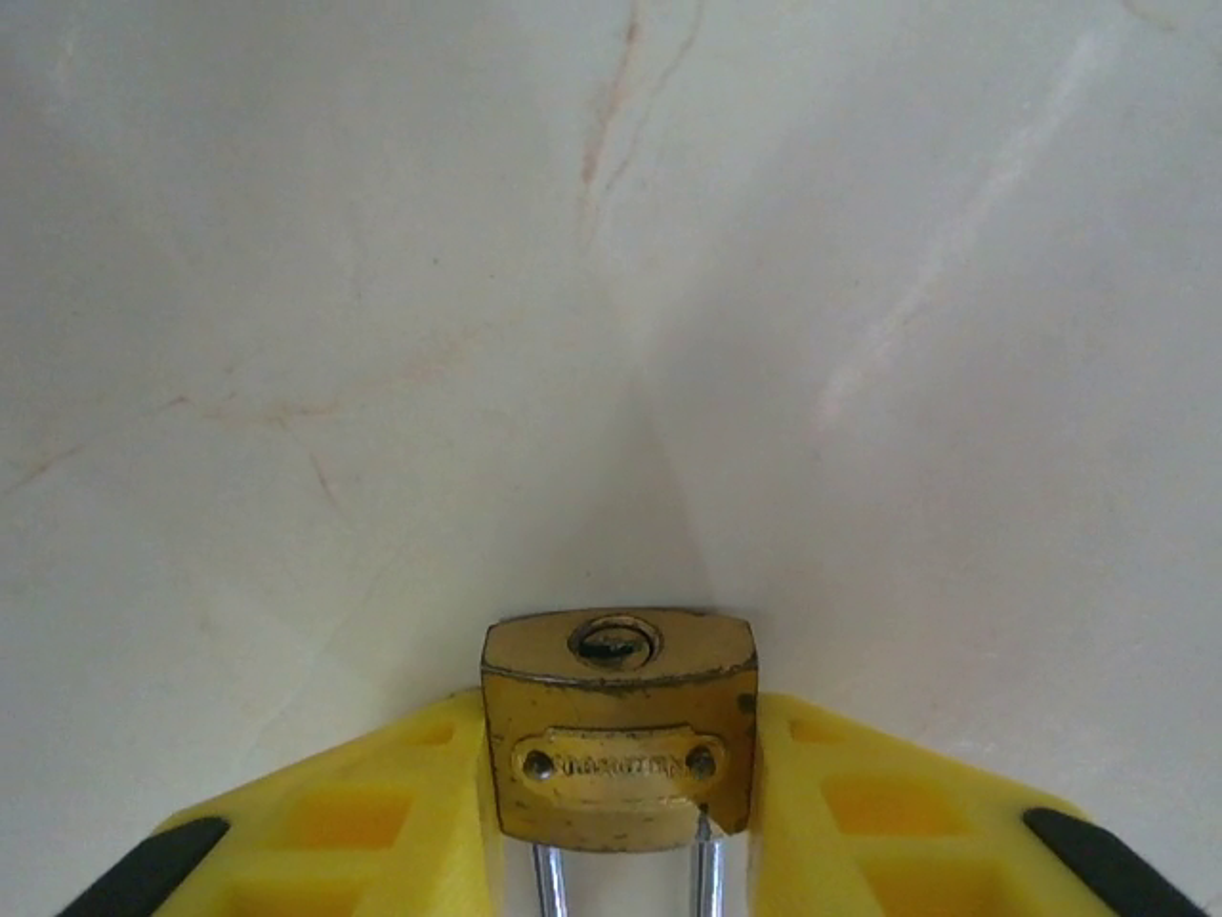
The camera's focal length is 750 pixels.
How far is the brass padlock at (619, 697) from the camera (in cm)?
8.0
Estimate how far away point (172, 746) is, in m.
0.091
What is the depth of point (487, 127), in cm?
6.5
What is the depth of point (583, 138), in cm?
6.6
